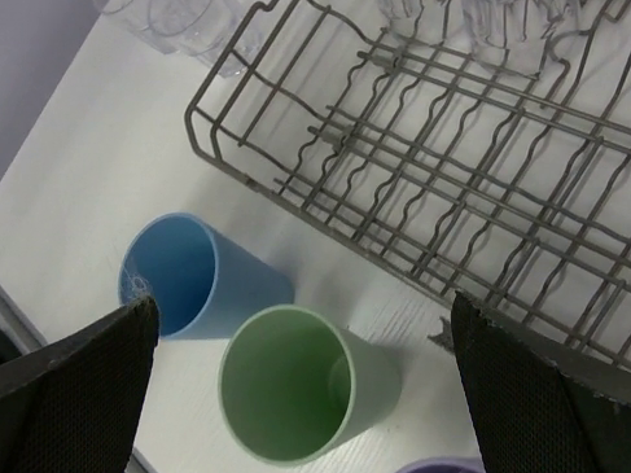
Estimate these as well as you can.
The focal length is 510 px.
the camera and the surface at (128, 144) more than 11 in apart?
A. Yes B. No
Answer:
A. Yes
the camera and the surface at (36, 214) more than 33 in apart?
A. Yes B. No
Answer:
B. No
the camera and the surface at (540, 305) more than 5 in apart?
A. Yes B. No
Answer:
A. Yes
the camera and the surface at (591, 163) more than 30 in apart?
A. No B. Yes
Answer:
A. No
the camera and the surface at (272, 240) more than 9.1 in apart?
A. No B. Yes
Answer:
B. Yes
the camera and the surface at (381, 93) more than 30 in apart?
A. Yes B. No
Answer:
B. No
